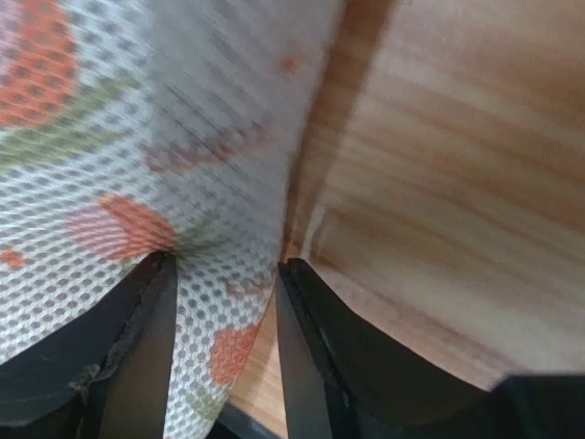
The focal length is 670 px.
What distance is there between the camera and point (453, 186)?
12.7 cm

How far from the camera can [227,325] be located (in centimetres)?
15.3

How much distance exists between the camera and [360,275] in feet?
0.486

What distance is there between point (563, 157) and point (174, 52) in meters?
0.067

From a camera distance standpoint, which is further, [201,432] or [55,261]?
[201,432]

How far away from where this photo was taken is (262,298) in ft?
0.510

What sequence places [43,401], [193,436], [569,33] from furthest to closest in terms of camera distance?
1. [193,436]
2. [569,33]
3. [43,401]

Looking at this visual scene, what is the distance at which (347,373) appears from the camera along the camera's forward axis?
0.273 feet

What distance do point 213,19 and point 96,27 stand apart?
0.069 feet

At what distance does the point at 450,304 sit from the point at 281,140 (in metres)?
0.047

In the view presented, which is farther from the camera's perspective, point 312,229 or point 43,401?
point 312,229

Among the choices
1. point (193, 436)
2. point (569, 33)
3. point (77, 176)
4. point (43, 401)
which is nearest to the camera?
point (43, 401)

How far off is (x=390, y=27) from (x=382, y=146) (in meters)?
0.023

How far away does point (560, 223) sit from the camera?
4.71 inches

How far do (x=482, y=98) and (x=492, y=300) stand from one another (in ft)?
0.133

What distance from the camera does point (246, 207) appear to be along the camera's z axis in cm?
13.7

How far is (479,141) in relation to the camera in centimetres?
12.0

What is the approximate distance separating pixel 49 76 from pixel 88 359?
0.060 metres

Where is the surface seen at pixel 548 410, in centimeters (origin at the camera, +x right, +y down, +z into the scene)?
(1.3, 0.9, 3.5)

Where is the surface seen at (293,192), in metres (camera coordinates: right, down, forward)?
(0.000, -0.006, 0.147)

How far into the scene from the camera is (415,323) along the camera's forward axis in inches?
5.77

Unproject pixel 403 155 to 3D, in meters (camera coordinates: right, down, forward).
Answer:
(0.021, -0.012, 0.129)

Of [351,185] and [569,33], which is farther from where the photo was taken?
[351,185]
